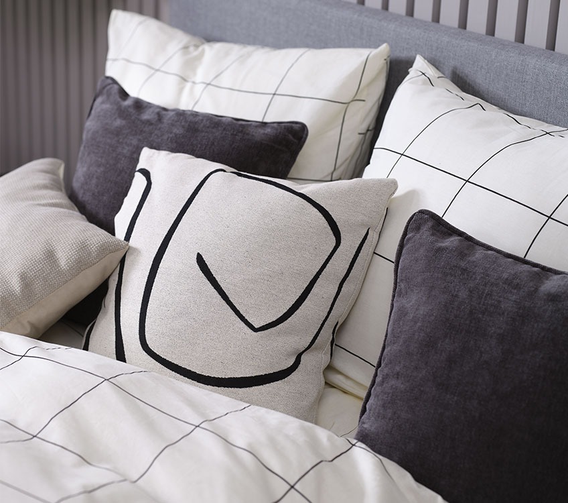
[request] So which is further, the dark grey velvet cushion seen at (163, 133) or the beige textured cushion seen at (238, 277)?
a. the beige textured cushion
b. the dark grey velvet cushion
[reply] b
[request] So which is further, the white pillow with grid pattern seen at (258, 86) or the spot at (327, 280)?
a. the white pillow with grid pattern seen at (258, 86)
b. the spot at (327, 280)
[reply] a
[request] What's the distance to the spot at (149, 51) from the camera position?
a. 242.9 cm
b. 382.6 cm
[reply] a
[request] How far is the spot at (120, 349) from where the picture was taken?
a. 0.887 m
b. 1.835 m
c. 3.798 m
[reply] b
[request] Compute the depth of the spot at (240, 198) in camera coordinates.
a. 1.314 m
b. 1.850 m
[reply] b
